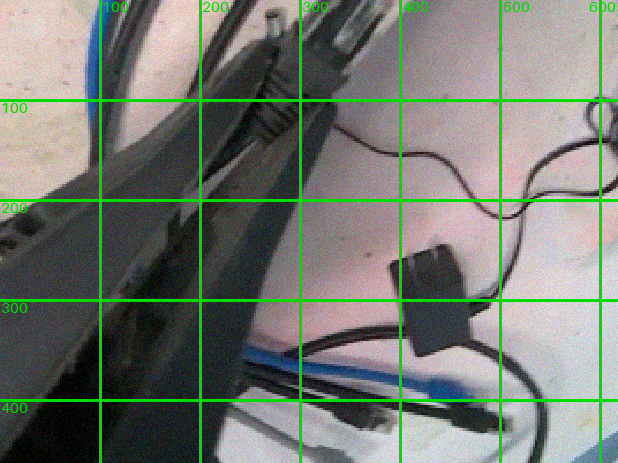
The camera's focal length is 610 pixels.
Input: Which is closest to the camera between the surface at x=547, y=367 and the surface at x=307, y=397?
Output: surface at x=307, y=397
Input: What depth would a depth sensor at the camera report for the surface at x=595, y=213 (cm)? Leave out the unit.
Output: 35.2
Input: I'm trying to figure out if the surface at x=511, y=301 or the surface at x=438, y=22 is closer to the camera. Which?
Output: surface at x=438, y=22
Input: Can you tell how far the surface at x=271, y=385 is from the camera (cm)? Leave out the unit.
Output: 37.5
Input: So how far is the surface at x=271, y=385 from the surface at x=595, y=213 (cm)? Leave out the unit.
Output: 20.6
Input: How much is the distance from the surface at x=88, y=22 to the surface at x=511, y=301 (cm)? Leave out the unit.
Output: 28.9
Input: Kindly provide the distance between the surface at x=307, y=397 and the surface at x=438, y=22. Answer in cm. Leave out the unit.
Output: 22.3
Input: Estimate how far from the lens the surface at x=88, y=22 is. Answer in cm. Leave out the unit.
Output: 22.6
